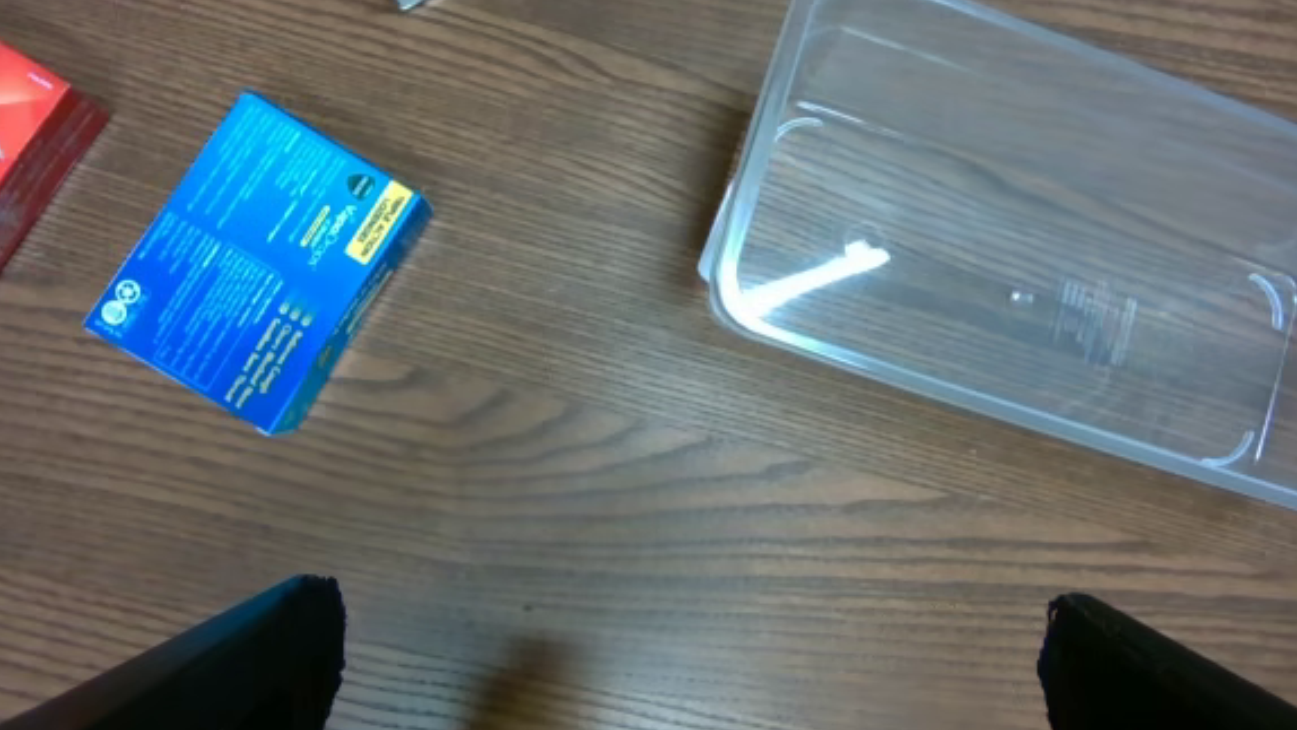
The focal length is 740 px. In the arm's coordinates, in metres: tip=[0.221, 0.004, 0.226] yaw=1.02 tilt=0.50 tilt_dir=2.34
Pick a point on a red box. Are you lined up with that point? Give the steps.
Red box: pixel (32, 120)
Going straight down, the gripper lands at: (612, 449)
Gap right in the picture: about -0.223 m
Gap up in the picture: about 0.126 m
Picture right, in the arm's axes = (cos(yaw), sin(yaw)) = (cos(1.02), sin(1.02)) = (0.523, 0.852)
Picture up, in the arm's axes = (-sin(yaw), cos(yaw)) = (-0.852, 0.523)
Move = gap right * picture right + gap up * picture up = -0.223 * (0.523, 0.852) + 0.126 * (-0.852, 0.523) = (-0.224, -0.124) m
Goal = tip + move = (0.221, 0.004) + (-0.224, -0.124) = (-0.003, -0.120) m
Length of the move = sqrt((-0.224)^2 + (-0.124)^2) = 0.256 m
Lined up (within 0.02 m)? 0.256 >= 0.02, so no
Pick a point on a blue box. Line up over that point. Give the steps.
Blue box: pixel (272, 247)
Going straight down, the gripper lands at: (612, 449)
Gap right in the picture: about -0.135 m
Gap up in the picture: about 0.081 m
Picture right, in the arm's axes = (cos(yaw), sin(yaw)) = (cos(1.02), sin(1.02)) = (0.523, 0.852)
Picture up, in the arm's axes = (-sin(yaw), cos(yaw)) = (-0.852, 0.523)
Move = gap right * picture right + gap up * picture up = -0.135 * (0.523, 0.852) + 0.081 * (-0.852, 0.523) = (-0.140, -0.073) m
Goal = tip + move = (0.221, 0.004) + (-0.140, -0.073) = (0.081, -0.069) m
Length of the move = sqrt((-0.140)^2 + (-0.073)^2) = 0.158 m
Lined up to begin with (within 0.02 m)? 0.158 >= 0.02, so no
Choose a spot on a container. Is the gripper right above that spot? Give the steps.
Container: pixel (1036, 233)
Going straight down, the gripper lands at: (612, 449)
Gap right in the picture: about 0.203 m
Gap up in the picture: about 0.106 m
Picture right, in the arm's axes = (cos(yaw), sin(yaw)) = (cos(1.02), sin(1.02)) = (0.523, 0.852)
Picture up, in the arm's axes = (-sin(yaw), cos(yaw)) = (-0.852, 0.523)
Move = gap right * picture right + gap up * picture up = 0.203 * (0.523, 0.852) + 0.106 * (-0.852, 0.523) = (0.016, 0.228) m
Goal = tip + move = (0.221, 0.004) + (0.016, 0.228) = (0.237, 0.232) m
Length of the move = sqrt(0.016^2 + 0.228^2) = 0.229 m
Lined up (within 0.02 m)? 0.229 >= 0.02, so no
